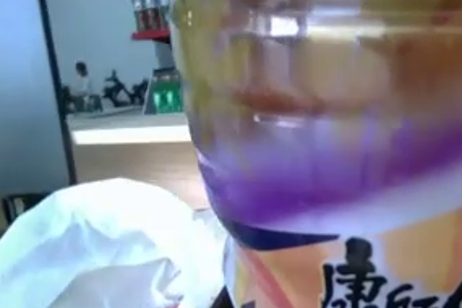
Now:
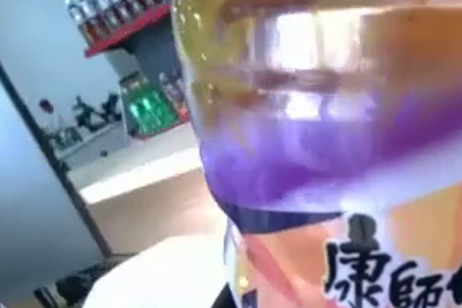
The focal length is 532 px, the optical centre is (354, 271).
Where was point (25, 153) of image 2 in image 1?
[41, 89]
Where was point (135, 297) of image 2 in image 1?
[77, 212]
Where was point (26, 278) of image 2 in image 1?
[3, 184]
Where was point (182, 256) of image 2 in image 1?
[121, 193]
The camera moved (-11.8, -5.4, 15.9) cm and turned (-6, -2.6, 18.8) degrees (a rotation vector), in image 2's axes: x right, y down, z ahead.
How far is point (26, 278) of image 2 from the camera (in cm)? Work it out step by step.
In image 1: (3, 184)
Lens distortion: small
Without the rotation = (3, 184) rotated by (6, 2.6, -18.8) degrees = (15, 243)
Parallax in y = 243 - 278 = -35 px
Pixels from centre = 243 - 271 = -28 px
Depth = (focal length · move down - pixels from centre · move ahead) / parallax = (532 · (-5.4) - (-28) · 15.9) / (-35) = (-2872.8 - (-445.2)) / (-35) = -2427.6 / (-35) = 69.4 cm
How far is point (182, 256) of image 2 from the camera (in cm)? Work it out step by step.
In image 1: (121, 193)
Lens distortion: small
Without the rotation = (121, 193) rotated by (6, 2.6, -18.8) degrees = (124, 214)
Parallax in x = 124 - 182 = -58 px
Pixels from centre = 124 - 354 = -230 px
Depth = (focal length · move right - pixels from centre · move ahead) / parallax = (532 · (-11.8) - (-230) · 15.9) / (-58) = (-6277.6 - (-3657)) / (-58) = -2620.6 / (-58) = 45.2 cm
